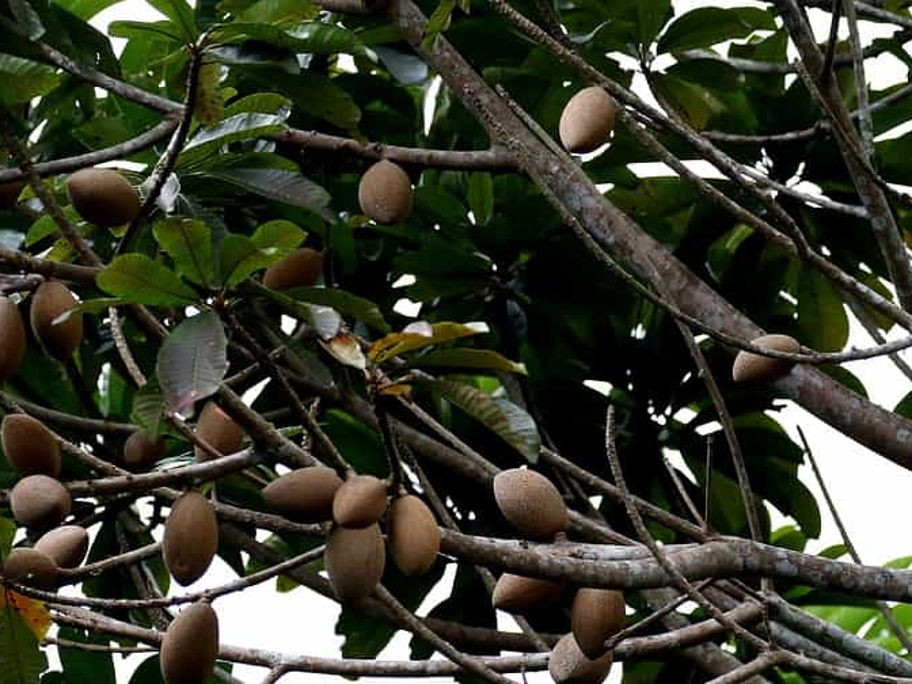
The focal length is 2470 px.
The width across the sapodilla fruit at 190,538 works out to 0.08 meters.
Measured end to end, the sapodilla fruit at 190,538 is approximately 0.14 meters.
